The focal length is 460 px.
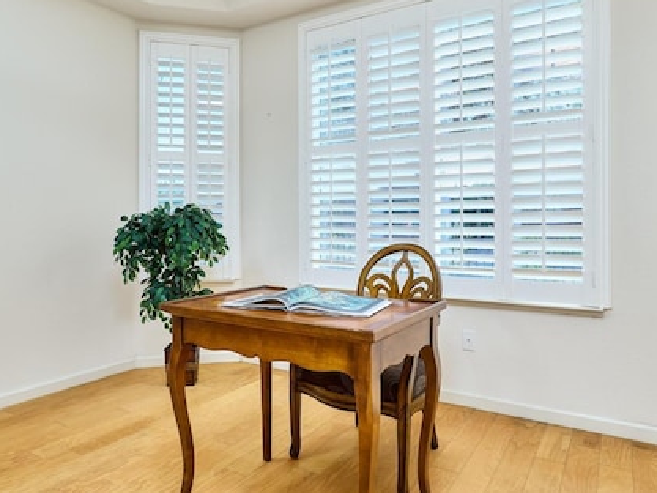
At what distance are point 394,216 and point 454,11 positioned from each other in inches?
50.5

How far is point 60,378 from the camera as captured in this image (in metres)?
3.15

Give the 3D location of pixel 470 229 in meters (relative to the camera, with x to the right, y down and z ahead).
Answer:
(0.83, -0.11, 2.70)

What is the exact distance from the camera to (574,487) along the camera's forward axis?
6.37 feet

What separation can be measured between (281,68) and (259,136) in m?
0.54

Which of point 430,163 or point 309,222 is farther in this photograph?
point 309,222

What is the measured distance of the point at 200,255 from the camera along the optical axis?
3.06 m

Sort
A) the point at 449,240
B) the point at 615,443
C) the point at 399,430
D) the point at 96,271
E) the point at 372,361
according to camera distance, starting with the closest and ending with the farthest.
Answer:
the point at 372,361 → the point at 399,430 → the point at 615,443 → the point at 449,240 → the point at 96,271

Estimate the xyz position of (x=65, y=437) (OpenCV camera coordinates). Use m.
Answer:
(-1.35, 0.97, 2.47)

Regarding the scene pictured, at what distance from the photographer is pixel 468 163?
2687 millimetres

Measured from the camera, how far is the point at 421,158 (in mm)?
2855

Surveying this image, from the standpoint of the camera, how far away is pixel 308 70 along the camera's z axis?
3333mm

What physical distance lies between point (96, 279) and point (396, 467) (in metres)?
2.40

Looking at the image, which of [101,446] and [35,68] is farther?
[35,68]

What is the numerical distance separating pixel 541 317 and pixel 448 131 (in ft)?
3.88

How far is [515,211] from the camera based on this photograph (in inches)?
99.9

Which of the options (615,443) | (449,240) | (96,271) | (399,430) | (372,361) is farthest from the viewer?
(96,271)

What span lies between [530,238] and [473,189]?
0.42 metres

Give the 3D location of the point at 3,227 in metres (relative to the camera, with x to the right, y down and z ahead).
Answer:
(-1.95, -0.12, 2.83)

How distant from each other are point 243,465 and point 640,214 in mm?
2250

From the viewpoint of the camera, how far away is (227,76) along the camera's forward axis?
3.65m

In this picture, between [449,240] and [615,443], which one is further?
[449,240]

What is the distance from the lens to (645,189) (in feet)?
7.44
